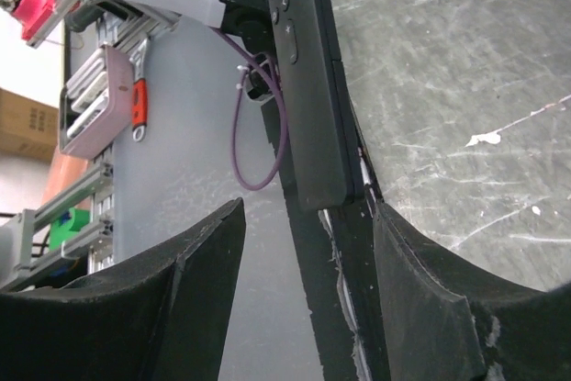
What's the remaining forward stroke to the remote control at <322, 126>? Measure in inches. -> 1.1
